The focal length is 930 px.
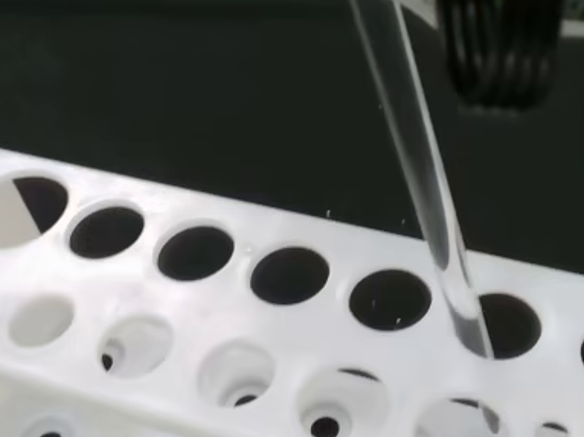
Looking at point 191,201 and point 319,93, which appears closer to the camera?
point 191,201

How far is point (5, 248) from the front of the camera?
0.958 ft

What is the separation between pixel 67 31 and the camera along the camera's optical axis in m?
0.49

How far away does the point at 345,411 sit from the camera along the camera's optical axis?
30.4 cm

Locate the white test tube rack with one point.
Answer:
[252, 389]

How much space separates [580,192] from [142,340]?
0.672 ft

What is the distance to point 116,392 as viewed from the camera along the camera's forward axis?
0.23 m

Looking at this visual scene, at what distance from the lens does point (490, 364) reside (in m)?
0.22

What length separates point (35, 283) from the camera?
0.850 ft

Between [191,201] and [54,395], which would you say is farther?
[191,201]

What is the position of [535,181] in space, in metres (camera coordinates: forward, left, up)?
(0.381, -0.101, 0.015)

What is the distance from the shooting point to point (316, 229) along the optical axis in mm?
259

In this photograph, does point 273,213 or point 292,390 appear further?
point 273,213

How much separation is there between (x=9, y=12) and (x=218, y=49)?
0.12m

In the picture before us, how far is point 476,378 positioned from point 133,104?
27.3 cm

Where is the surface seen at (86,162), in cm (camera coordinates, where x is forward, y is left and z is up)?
(42.5, 9.1, 2.5)

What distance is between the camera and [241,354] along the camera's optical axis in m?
0.24

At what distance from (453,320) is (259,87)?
0.798 feet

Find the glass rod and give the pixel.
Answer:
(421,168)
